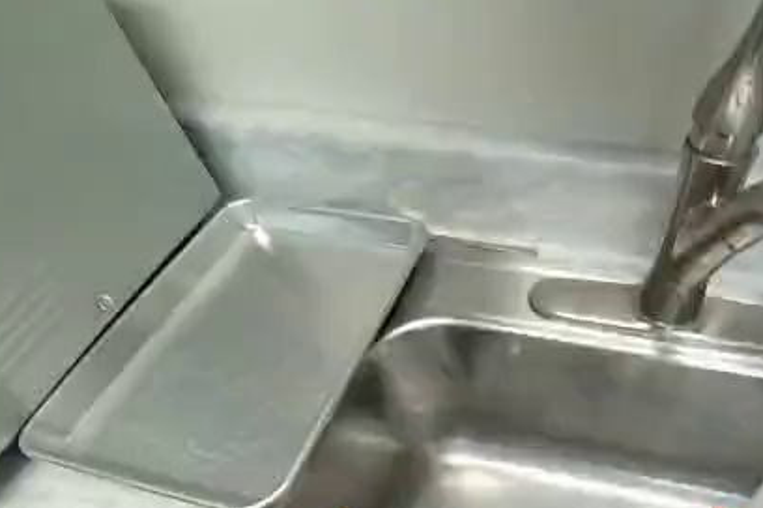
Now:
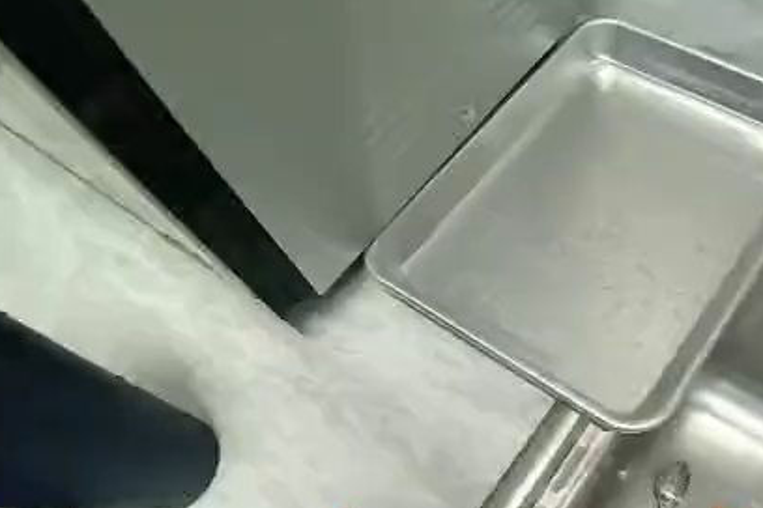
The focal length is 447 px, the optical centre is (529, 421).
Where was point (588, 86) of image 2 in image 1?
[249, 249]
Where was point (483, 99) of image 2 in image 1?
[121, 286]
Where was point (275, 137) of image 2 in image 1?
out of view
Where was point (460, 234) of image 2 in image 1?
[127, 393]
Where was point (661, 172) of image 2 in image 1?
[306, 298]
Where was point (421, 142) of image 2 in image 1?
[52, 335]
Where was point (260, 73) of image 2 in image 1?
out of view
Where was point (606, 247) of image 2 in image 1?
[259, 368]
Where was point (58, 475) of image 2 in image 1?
out of view
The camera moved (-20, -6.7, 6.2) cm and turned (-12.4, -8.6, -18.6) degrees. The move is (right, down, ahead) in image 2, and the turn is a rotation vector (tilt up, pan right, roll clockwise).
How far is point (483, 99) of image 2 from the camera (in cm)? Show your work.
In image 1: (121, 286)
Lens distortion: too large to triangulate
Estimated depth ≈ 32.8 cm
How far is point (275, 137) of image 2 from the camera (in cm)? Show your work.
In image 1: out of view, so can't triangulate
Estimated depth ≈ 21.1 cm
